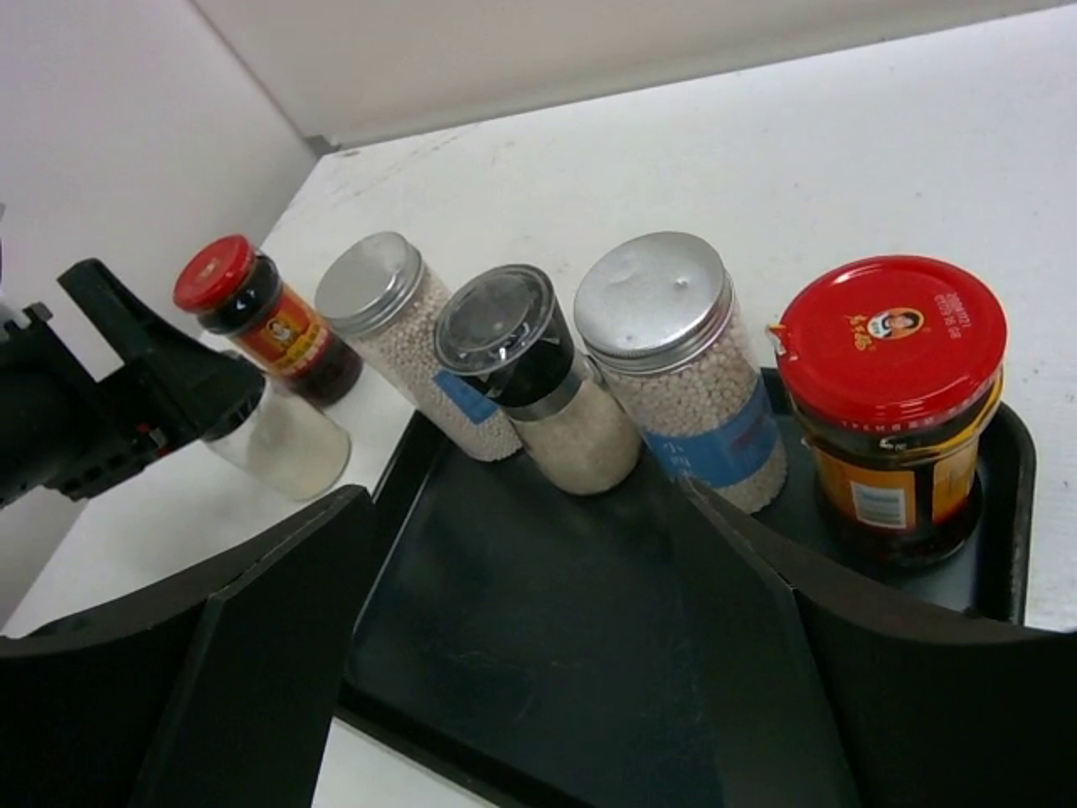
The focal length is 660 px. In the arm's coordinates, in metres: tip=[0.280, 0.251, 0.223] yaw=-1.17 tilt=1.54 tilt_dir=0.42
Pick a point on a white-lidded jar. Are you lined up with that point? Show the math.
White-lidded jar: at (660, 327)
Going straight down, the gripper lands at: (729, 705)
Error right in the image ≈ 0.027 m (measured parallel to the ground, though from here the point appears left of the landing spot)
Error up in the image ≈ 0.086 m
Image right, in the arm's axes = (cos(yaw), sin(yaw)) = (cos(-1.17), sin(-1.17)) = (0.390, -0.921)
Image up, in the arm's axes = (-sin(yaw), cos(yaw)) = (0.921, 0.390)
Move = error right · image right + error up · image up = 0.027 · (0.390, -0.921) + 0.086 · (0.921, 0.390) = (0.090, 0.009) m
New position = tip + move = (0.280, 0.251) + (0.090, 0.009) = (0.370, 0.260) m
Length of the move = √(0.090² + 0.009²) = 0.090 m
Lined up (within 0.02 m)? 0.090 ≥ 0.02, so no
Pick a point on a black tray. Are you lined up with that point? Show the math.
Black tray: at (522, 660)
Going straight down, the gripper lands at: (729, 705)
Error right in the image ≈ -0.102 m
Error up in the image ≈ 0.033 m
Image right, in the arm's axes = (cos(yaw), sin(yaw)) = (cos(-1.17), sin(-1.17)) = (0.390, -0.921)
Image up, in the arm's axes = (-sin(yaw), cos(yaw)) = (0.921, 0.390)
Move = error right · image right + error up · image up = -0.102 · (0.390, -0.921) + 0.033 · (0.921, 0.390) = (-0.009, 0.107) m
New position = tip + move = (0.280, 0.251) + (-0.009, 0.107) = (0.271, 0.358) m
Length of the move = √((-0.009)² + 0.107²) = 0.107 m
Lined up (within 0.02 m)? 0.107 ≥ 0.02, so no
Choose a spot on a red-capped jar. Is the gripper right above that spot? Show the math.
Red-capped jar: at (229, 285)
Going straight down, the gripper lands at: (729, 705)
Error right in the image ≈ -0.253 m
Error up in the image ≈ 0.259 m
Image right, in the arm's axes = (cos(yaw), sin(yaw)) = (cos(-1.17), sin(-1.17)) = (0.390, -0.921)
Image up, in the arm's axes = (-sin(yaw), cos(yaw)) = (0.921, 0.390)
Move = error right · image right + error up · image up = -0.253 · (0.390, -0.921) + 0.259 · (0.921, 0.390) = (0.140, 0.334) m
New position = tip + move = (0.280, 0.251) + (0.140, 0.334) = (0.420, 0.585) m
Length of the move = √(0.140² + 0.334²) = 0.362 m
Lined up (within 0.02 m)? 0.362 ≥ 0.02, so no
